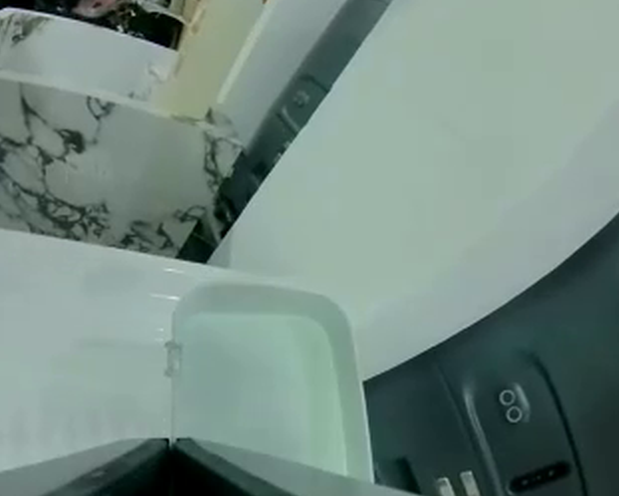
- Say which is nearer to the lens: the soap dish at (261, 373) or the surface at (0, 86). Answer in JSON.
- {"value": "soap dish at (261, 373)"}
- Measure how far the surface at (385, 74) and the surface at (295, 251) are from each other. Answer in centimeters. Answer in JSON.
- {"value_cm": 18.1}
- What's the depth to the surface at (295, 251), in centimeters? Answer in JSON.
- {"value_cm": 31.1}
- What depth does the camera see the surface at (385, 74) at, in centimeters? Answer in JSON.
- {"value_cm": 26.7}
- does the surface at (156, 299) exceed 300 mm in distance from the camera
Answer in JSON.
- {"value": false}
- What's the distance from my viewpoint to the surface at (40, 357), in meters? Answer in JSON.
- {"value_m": 0.111}
